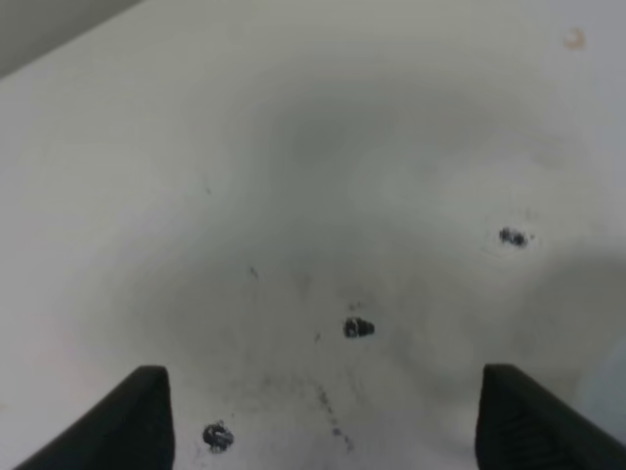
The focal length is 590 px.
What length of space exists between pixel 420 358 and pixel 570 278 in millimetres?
63

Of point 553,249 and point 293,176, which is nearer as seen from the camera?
point 553,249

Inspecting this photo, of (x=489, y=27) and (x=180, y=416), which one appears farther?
(x=489, y=27)

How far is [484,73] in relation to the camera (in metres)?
0.26

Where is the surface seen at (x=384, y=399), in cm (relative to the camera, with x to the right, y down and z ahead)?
(2.6, 6.1, 21.7)

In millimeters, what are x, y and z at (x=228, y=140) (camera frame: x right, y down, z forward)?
(-38, -41, 266)

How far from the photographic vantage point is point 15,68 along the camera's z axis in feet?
1.00

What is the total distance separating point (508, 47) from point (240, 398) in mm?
183

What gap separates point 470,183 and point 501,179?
1.2cm

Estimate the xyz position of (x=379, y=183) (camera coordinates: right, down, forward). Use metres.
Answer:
(0.027, -0.020, 0.246)

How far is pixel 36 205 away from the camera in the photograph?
0.889 feet

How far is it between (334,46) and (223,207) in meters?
0.09

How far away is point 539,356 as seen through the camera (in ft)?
0.70

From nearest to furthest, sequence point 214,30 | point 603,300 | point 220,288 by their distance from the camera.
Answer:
point 603,300 < point 220,288 < point 214,30

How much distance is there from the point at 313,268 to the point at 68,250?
10.8cm

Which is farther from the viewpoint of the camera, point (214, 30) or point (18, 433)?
point (214, 30)

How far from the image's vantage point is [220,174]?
0.855ft

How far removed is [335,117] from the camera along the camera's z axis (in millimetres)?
261

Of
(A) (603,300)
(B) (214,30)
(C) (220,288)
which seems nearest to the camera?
(A) (603,300)

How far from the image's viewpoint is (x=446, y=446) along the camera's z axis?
0.21 m

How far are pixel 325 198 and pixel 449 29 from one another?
0.10 meters

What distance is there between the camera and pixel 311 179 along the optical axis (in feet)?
0.83

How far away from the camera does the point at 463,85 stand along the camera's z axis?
25.5cm
